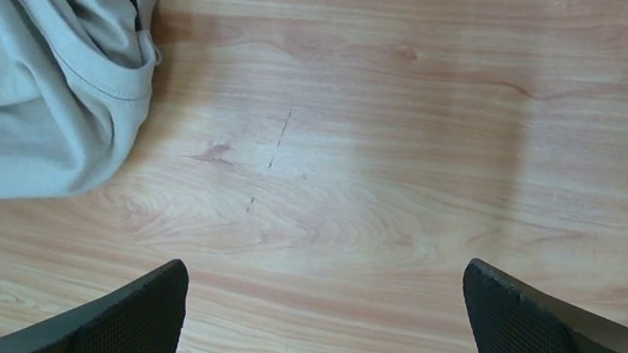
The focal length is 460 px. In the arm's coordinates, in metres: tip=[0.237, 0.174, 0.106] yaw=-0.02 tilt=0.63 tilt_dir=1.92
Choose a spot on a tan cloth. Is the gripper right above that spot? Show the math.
Tan cloth: at (55, 55)
Going straight down, the gripper lands at: (373, 203)
Offset right in the picture ≈ -0.137 m
Offset up in the picture ≈ 0.071 m
Picture right, in the arm's axes = (cos(yaw), sin(yaw)) = (cos(-0.02), sin(-0.02)) = (1.000, -0.020)
Picture up, in the arm's axes = (-sin(yaw), cos(yaw)) = (0.020, 1.000)
Move = offset right · picture right + offset up · picture up = -0.137 · (1.000, -0.020) + 0.071 · (0.020, 1.000) = (-0.136, 0.074) m
New position = tip + move = (0.237, 0.174) + (-0.136, 0.074) = (0.101, 0.248) m
Distance to move = √((-0.136)² + 0.074²) = 0.155 m
Lined up (within 0.02 m)? 0.155 ≥ 0.02, so no
